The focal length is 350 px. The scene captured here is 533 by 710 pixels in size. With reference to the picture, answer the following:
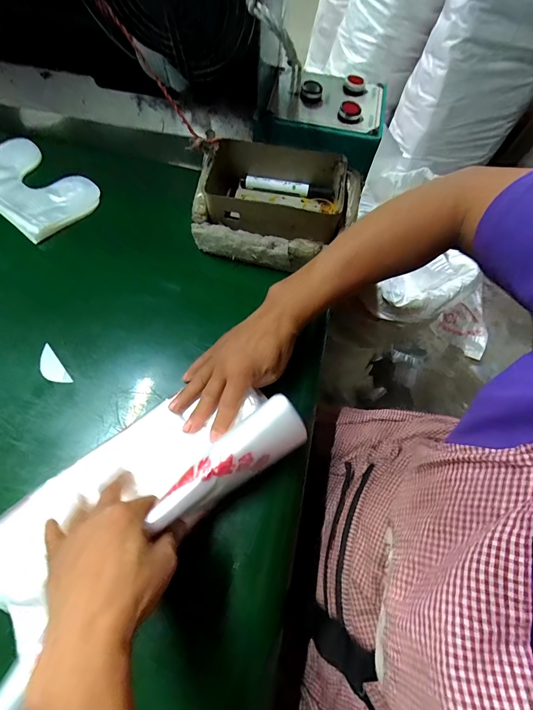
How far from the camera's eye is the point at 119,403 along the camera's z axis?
391mm

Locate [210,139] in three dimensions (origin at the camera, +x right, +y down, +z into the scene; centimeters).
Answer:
(-7.2, -28.1, 45.5)

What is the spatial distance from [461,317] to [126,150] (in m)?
1.14

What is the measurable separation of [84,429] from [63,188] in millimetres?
352

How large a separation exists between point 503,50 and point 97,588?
149.9 cm

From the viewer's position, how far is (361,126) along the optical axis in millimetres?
439

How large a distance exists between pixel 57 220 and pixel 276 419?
0.41m

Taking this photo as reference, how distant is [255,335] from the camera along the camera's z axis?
1.144 ft

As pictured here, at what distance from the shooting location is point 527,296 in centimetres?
25.6

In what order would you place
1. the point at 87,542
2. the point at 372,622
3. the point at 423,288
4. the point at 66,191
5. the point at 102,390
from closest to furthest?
the point at 87,542, the point at 372,622, the point at 102,390, the point at 66,191, the point at 423,288

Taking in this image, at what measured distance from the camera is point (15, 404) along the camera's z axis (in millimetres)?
381

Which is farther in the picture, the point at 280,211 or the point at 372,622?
the point at 280,211

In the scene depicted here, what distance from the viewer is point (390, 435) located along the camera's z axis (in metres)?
0.48

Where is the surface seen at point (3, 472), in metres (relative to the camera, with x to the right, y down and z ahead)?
(-0.268, 0.120, 0.357)

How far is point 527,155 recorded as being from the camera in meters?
1.57

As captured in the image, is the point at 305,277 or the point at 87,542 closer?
the point at 87,542

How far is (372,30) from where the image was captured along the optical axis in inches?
48.81

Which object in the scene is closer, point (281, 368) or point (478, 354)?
point (281, 368)

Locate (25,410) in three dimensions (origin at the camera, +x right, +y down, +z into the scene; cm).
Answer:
(-26.2, 6.0, 38.1)

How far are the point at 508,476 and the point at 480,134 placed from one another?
1.42 metres

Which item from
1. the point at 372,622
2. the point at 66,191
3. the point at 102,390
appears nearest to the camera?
the point at 372,622

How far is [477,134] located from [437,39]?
12.28 inches

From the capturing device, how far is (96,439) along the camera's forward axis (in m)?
0.38
